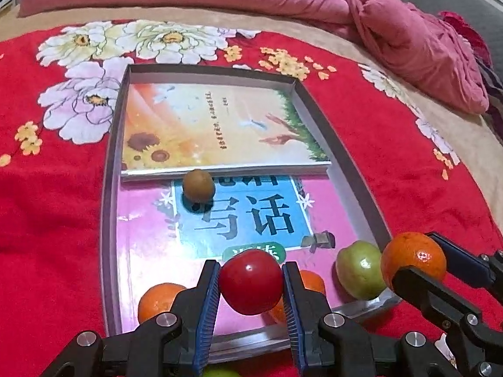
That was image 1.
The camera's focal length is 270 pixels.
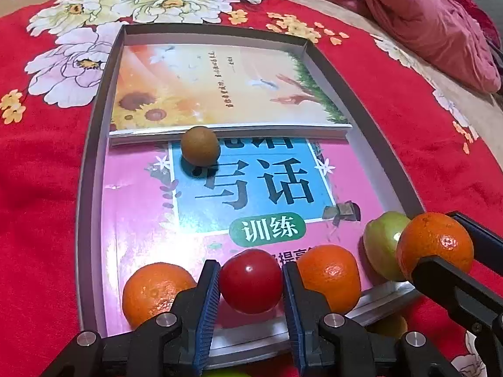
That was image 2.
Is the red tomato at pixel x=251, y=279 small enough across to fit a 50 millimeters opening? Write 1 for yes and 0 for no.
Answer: 1
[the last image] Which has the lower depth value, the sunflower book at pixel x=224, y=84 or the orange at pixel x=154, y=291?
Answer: Comparing the sunflower book at pixel x=224, y=84 with the orange at pixel x=154, y=291, the nearer to the camera is the orange.
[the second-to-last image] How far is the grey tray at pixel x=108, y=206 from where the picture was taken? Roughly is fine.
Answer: The picture puts the grey tray at pixel x=108, y=206 at a depth of 173 millimeters.
